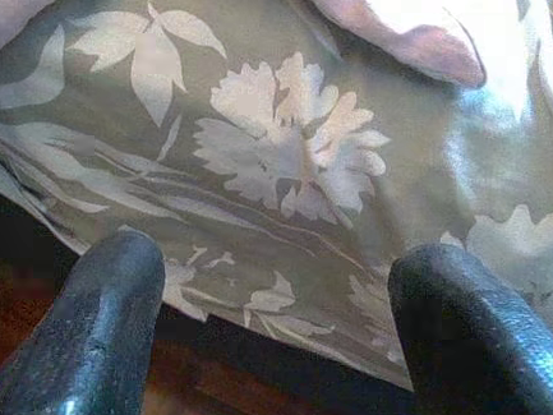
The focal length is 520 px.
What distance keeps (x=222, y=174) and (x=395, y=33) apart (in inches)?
4.76

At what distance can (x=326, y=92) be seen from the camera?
269mm

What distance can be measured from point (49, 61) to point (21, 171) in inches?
4.97

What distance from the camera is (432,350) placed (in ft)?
0.28

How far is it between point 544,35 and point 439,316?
25.5 cm

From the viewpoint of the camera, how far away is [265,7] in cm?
27.4

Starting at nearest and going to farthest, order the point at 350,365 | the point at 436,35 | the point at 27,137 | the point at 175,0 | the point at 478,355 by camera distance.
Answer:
1. the point at 478,355
2. the point at 436,35
3. the point at 175,0
4. the point at 27,137
5. the point at 350,365

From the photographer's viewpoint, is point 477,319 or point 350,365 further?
point 350,365

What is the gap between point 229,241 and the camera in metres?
0.38

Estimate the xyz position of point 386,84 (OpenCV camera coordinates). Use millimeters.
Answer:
(55, -61, 266)

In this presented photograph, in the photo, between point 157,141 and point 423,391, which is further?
point 157,141

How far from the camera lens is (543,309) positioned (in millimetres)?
290

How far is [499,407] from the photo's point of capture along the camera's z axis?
0.213 feet

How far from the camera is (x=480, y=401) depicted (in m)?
0.07

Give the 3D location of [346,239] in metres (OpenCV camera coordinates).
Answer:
(0.041, 0.019, 0.308)

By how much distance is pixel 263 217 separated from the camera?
1.091 feet

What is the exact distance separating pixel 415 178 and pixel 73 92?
0.20 meters

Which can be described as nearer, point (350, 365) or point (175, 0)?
point (175, 0)

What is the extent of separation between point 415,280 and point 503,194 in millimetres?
191

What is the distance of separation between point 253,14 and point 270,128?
2.36 inches

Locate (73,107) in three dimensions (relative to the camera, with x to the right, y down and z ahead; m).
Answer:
(-0.122, -0.060, 0.305)

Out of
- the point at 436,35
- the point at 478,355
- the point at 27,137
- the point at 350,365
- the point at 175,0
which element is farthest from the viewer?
the point at 350,365

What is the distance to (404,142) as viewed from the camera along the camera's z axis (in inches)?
10.43
